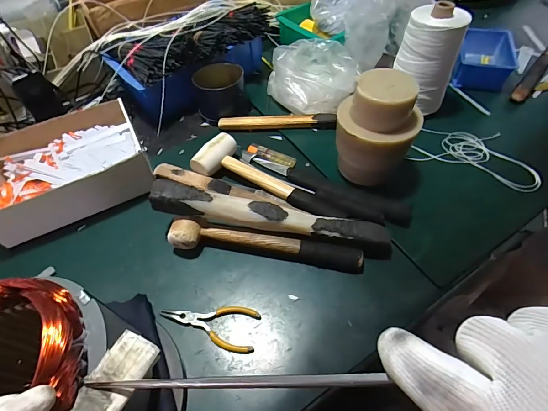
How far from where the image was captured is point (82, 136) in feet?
1.862

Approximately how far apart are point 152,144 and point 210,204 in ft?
0.868

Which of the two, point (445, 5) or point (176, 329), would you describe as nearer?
point (176, 329)

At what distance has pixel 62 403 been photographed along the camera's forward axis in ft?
0.673

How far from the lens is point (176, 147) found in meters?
0.603

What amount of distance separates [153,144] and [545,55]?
85.7 cm

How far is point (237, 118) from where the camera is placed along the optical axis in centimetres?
61.1

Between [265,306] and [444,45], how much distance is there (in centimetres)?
48.8

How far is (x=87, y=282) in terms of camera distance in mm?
436

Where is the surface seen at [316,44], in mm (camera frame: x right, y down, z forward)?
(83, -320, 651)

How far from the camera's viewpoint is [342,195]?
49.2cm

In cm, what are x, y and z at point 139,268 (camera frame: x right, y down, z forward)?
(-19.2, 8.9, 45.4)

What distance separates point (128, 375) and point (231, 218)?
9.27 inches

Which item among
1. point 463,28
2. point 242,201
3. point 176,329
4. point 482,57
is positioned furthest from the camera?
point 482,57

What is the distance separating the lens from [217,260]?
454 millimetres

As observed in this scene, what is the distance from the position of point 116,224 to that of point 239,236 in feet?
0.699

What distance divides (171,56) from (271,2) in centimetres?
36.0

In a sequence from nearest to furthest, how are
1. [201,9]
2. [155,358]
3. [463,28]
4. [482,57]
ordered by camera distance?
[155,358] < [463,28] < [201,9] < [482,57]

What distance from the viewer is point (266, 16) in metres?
0.645

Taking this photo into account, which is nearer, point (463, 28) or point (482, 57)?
point (463, 28)

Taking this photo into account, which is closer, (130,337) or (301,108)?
(130,337)

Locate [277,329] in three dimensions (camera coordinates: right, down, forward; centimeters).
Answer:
(0.4, 15.0, 39.3)

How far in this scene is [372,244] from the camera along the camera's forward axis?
0.426 m
